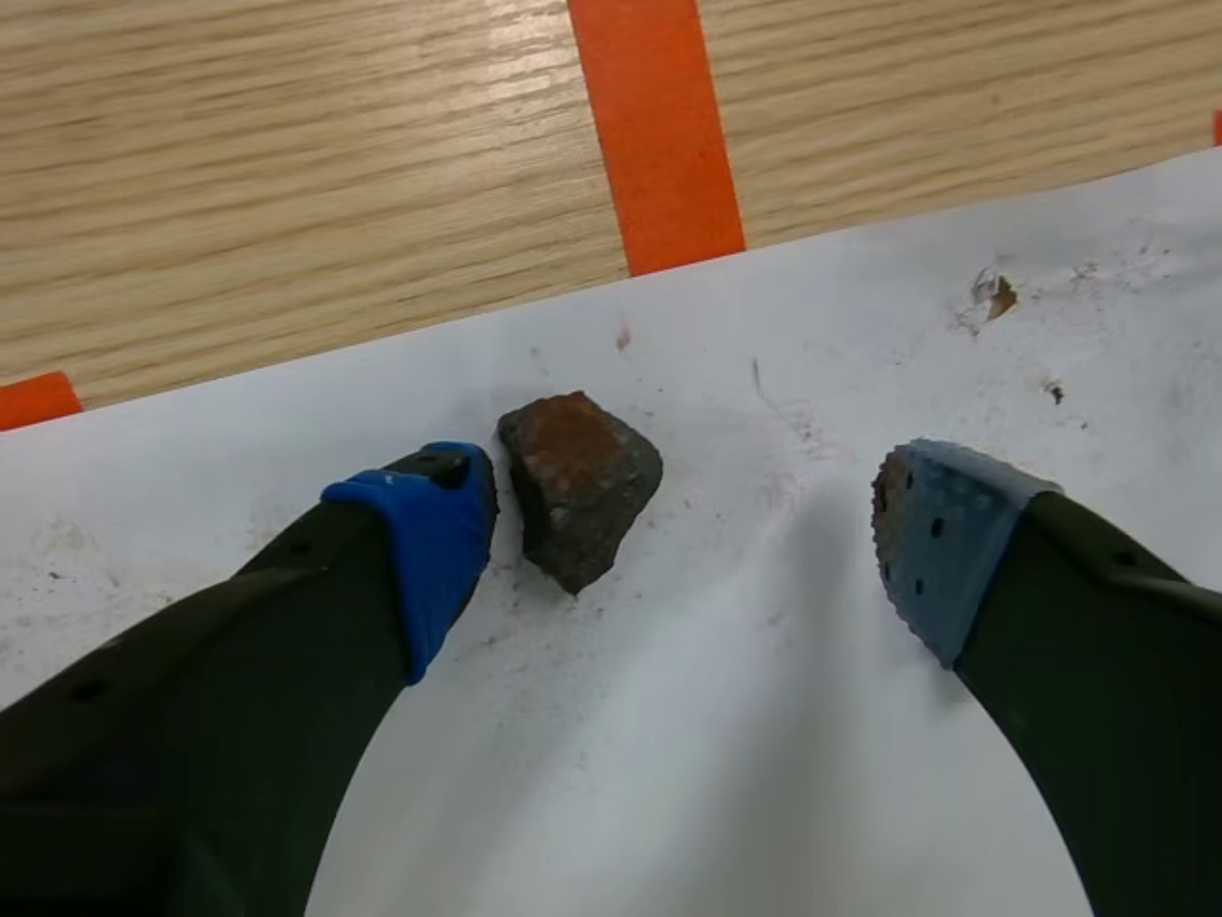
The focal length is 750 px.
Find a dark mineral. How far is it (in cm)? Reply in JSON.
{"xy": [579, 488], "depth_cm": 10.6}
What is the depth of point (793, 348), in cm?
12.4
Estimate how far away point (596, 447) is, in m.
0.107
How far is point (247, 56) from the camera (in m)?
0.103
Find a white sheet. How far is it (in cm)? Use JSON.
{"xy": [802, 726], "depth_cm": 13.6}
